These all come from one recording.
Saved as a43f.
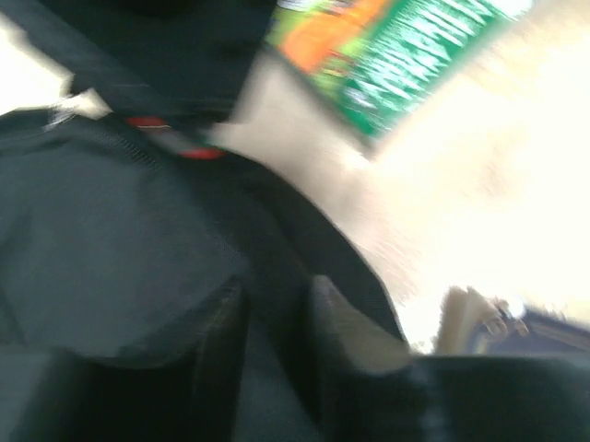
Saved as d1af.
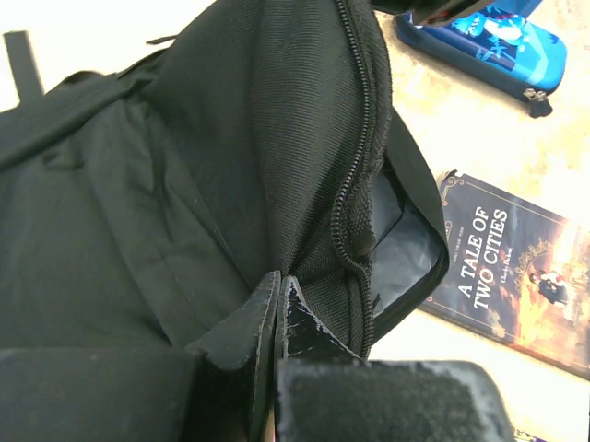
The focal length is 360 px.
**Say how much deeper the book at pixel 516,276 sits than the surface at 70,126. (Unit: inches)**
2.7 in.

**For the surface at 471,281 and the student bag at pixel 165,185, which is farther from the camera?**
The surface at 471,281.

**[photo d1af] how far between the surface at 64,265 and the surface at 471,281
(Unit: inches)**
13.6 in.

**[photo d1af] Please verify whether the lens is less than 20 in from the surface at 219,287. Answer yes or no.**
Yes.

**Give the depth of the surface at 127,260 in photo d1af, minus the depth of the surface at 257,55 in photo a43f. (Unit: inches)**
5.6 in.

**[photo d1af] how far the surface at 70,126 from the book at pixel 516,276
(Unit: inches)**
16.7 in.

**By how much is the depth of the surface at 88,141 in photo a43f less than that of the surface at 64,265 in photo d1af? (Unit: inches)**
2.5 in.

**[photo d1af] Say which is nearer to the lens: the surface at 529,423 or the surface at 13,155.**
The surface at 13,155.

